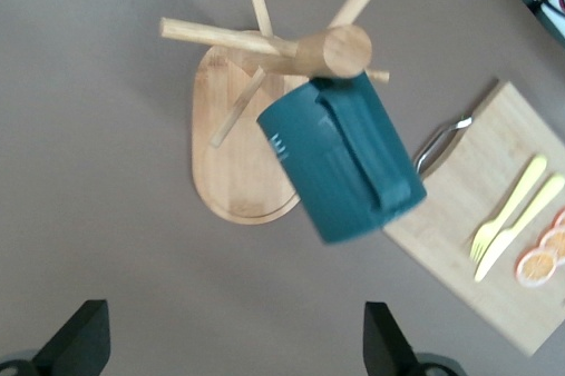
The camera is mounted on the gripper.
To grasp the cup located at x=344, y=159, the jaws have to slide right.
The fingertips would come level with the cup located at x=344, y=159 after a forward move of 0.086 m.
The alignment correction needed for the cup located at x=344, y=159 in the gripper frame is 0.056 m right and 0.057 m up.
